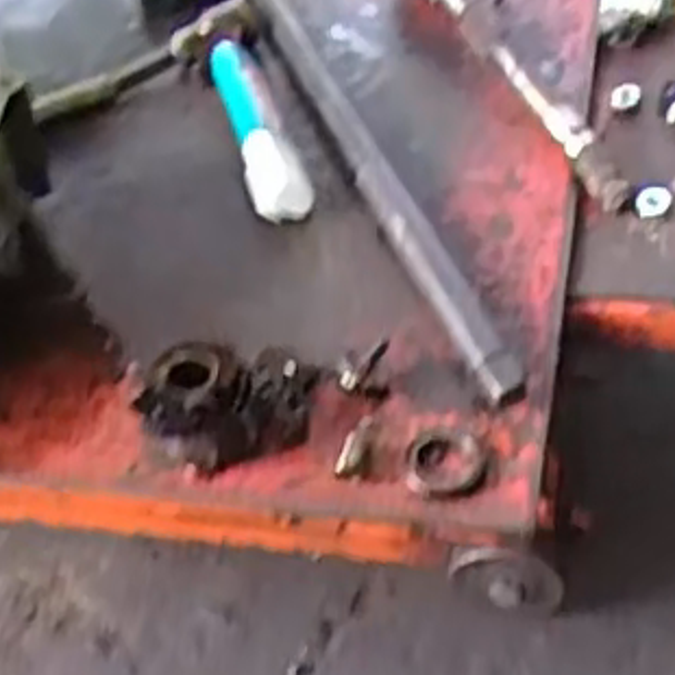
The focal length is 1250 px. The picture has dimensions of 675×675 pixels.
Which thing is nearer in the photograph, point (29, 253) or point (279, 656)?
point (29, 253)

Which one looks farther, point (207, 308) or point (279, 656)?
point (279, 656)

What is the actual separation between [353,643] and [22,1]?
1.162 feet

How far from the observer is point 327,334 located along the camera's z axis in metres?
0.48

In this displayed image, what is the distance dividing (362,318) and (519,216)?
0.251 ft

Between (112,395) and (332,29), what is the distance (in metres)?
0.23

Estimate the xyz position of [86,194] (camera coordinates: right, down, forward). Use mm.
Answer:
(-104, -59, 531)

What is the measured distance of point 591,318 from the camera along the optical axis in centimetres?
47.0

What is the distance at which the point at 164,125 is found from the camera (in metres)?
0.56

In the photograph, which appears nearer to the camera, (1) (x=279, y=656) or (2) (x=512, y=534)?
(2) (x=512, y=534)

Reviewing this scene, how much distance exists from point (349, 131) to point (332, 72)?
4.9 centimetres

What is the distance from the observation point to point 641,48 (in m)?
0.56

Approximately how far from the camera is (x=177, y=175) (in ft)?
1.76

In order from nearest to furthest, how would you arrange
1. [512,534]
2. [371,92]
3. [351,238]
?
1. [512,534]
2. [351,238]
3. [371,92]

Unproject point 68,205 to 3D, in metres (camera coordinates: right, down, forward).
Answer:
(-0.110, -0.054, 0.524)

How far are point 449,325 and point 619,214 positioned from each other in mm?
92

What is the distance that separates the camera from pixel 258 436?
0.44m

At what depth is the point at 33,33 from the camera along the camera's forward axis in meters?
0.63

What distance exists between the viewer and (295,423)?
0.43 m

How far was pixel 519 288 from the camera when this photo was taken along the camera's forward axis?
18.27 inches

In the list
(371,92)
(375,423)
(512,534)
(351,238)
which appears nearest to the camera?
(512,534)

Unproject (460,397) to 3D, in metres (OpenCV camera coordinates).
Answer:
(0.044, 0.021, 0.442)

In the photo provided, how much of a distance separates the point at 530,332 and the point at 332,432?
3.17 inches
